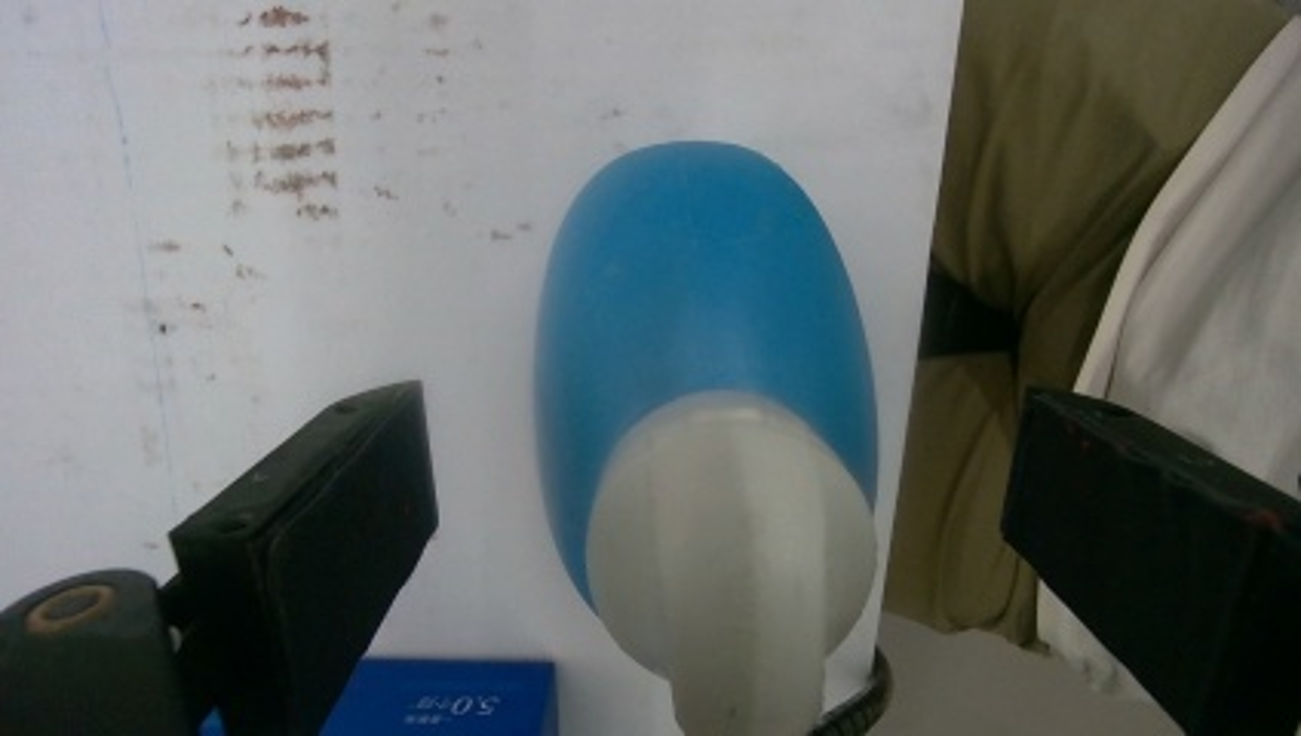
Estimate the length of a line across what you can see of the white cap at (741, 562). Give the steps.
Physical span: about 3.3 cm
Endpoints: (587, 562), (876, 562)
Span in pixels = 876 - 587 = 289 px
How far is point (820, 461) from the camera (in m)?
0.076
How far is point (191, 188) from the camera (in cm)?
24.6
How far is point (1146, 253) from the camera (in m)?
0.313
